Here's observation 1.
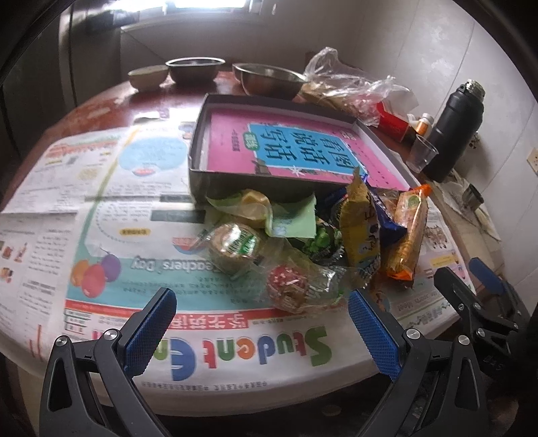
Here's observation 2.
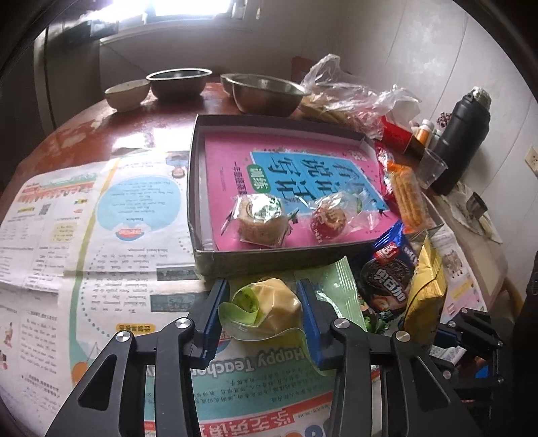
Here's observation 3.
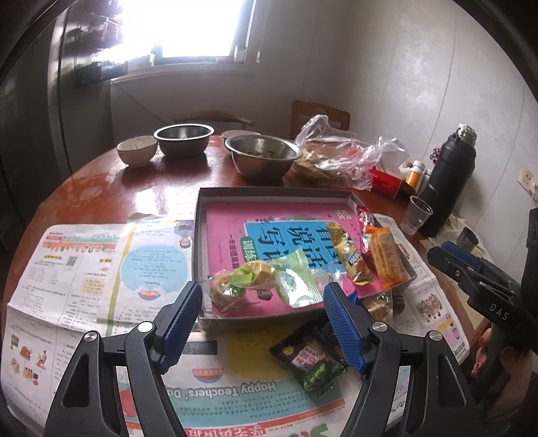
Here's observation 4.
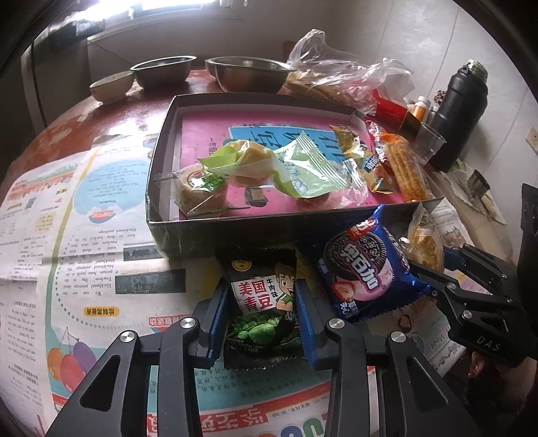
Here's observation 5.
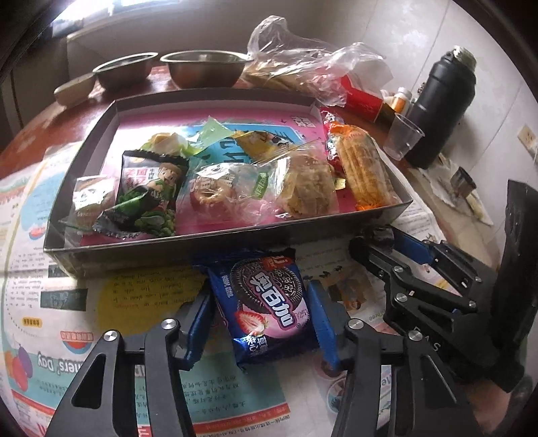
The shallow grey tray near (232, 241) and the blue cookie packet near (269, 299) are 3.8cm apart.
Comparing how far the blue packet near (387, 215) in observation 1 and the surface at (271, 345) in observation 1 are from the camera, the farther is the blue packet near (387, 215) in observation 1.
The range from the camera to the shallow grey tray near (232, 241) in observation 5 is 11.3cm.
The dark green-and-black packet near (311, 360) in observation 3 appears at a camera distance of 16.5cm.
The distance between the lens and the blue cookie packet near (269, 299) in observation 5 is 10.4cm.
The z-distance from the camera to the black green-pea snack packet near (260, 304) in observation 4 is 10.2cm.
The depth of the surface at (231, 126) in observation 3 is 121.0cm.
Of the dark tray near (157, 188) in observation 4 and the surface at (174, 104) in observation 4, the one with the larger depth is the surface at (174, 104) in observation 4.
